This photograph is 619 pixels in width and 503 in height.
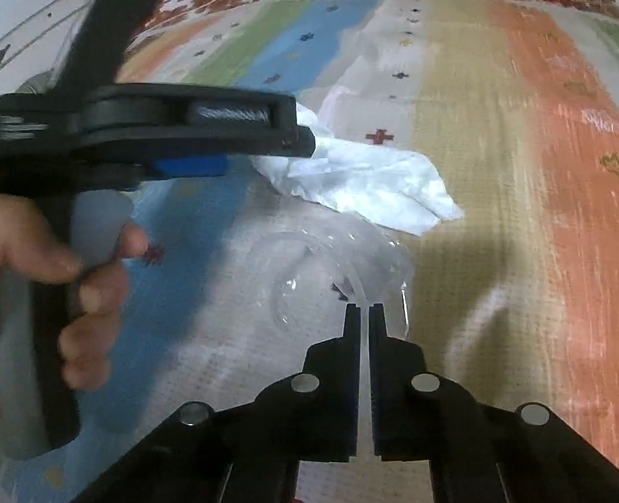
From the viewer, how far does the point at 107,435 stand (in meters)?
0.154

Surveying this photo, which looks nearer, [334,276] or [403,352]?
[403,352]

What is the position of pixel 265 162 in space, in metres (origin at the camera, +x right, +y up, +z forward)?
(-0.031, 0.060, 0.236)

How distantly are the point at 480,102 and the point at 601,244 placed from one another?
6.15 inches

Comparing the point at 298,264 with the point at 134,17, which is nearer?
the point at 134,17

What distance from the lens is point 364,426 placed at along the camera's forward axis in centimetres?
13.8

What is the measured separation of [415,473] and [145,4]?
21.9 cm

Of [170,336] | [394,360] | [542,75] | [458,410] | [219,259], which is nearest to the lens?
[458,410]

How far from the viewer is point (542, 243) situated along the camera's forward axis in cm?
16.3

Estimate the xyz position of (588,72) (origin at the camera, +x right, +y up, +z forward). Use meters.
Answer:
(0.302, 0.197, 0.262)

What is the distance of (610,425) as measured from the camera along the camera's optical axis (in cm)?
10.1

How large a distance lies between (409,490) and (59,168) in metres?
0.171

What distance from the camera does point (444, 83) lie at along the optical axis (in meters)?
0.276

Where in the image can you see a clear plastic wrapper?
(330, 267)

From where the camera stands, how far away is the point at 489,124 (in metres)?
0.228

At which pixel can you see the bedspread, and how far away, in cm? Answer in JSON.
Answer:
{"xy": [595, 187], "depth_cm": 17.5}

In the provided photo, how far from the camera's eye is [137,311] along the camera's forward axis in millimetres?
205

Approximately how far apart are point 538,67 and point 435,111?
0.163 meters

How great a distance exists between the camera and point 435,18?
0.388m
